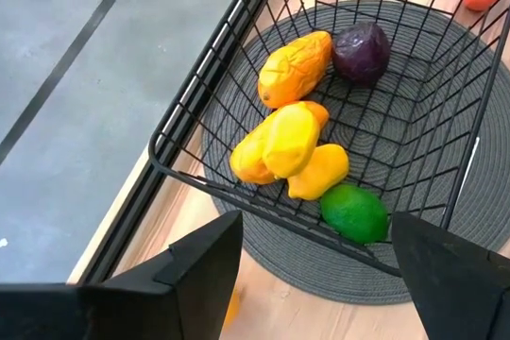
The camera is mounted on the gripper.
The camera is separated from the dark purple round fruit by 32.1 centimeters.
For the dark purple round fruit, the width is 6.1 centimeters.
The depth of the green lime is 28.0 centimeters.
